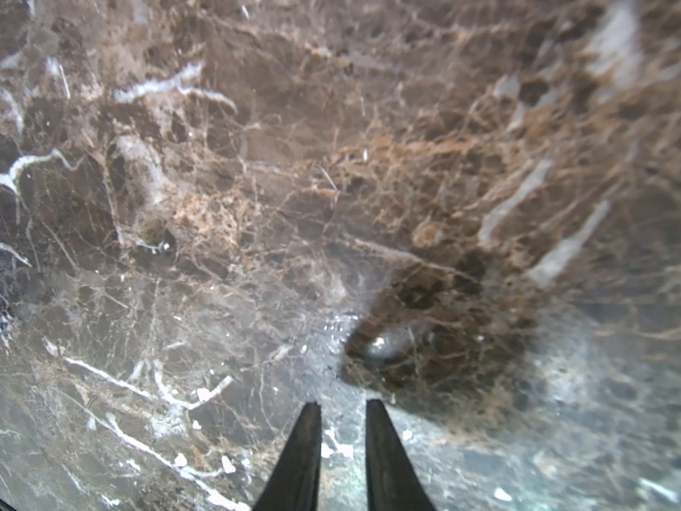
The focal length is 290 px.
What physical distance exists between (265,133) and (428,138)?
5.2 cm

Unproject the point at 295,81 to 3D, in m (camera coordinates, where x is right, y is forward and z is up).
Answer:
(-0.013, 0.086, 0.049)

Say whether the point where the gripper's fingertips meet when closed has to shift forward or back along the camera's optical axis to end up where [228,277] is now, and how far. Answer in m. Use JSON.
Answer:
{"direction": "forward", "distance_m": 0.021}

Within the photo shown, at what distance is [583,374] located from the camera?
0.250ft

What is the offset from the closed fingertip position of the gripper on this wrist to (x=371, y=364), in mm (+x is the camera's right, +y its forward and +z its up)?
(10, 6, 15)

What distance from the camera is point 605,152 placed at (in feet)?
0.21

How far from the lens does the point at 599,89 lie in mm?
61

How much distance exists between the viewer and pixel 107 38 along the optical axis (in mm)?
110

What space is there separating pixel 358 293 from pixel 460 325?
3.3cm

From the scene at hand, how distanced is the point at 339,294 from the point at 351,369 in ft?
0.09

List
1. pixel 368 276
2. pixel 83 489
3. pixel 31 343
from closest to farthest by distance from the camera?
pixel 368 276 → pixel 31 343 → pixel 83 489

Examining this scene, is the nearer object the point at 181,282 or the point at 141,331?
the point at 181,282

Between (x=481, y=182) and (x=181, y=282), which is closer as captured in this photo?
(x=481, y=182)

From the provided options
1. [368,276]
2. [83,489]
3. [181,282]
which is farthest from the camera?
[83,489]

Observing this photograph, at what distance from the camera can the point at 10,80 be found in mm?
139

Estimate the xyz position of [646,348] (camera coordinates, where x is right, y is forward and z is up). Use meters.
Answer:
(0.075, 0.070, -0.021)

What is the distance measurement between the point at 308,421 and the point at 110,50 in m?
0.15

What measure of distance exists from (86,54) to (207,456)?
0.604ft

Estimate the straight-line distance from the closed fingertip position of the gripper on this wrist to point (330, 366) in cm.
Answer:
1.8

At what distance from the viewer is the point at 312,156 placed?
0.09 meters

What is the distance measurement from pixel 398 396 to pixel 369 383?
0.035 feet

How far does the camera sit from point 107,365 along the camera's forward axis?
0.17 metres

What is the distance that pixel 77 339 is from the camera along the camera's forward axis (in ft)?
0.58

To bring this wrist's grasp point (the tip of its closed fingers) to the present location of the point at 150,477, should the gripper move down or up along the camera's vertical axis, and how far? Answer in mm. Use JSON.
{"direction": "down", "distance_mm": 84}

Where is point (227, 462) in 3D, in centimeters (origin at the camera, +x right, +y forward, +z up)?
(-5.9, 15.0, -10.0)

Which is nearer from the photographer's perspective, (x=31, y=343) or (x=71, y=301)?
(x=71, y=301)

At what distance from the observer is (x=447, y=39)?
2.74 inches
